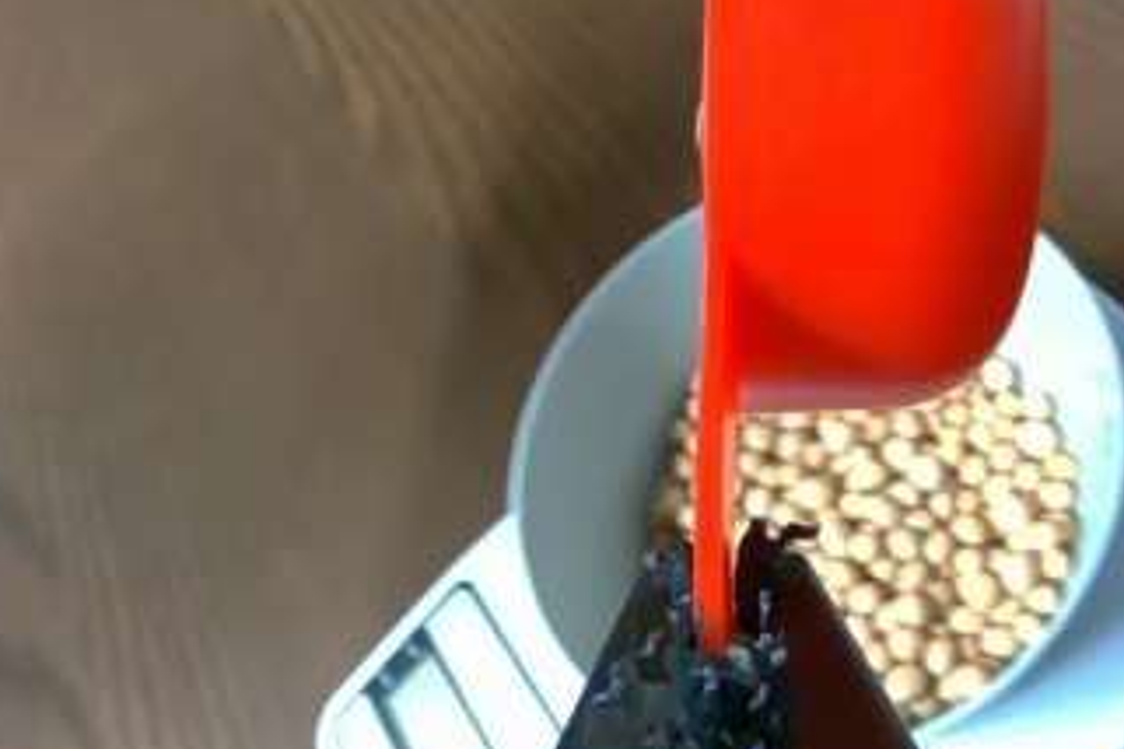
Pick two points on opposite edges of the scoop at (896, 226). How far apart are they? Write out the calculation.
True size ≈ 2.7 cm
Edges: (705, 220), (1034, 232)
Size in the image = √((1034 - 705)² + (232 - 220)²) = 329 px
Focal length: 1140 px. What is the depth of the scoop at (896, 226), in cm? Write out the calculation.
Distance from the camera = focal length · true size / size in the image = 1140 · 2.7 / 329 = 9.4 cm
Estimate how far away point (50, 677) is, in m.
0.37
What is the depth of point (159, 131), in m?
0.53
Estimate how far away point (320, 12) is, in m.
0.53
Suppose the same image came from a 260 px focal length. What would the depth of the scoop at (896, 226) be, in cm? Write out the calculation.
Distance from the camera = focal length · true size / size in the image = 260 · 2.7 / 329 = 2.1 cm
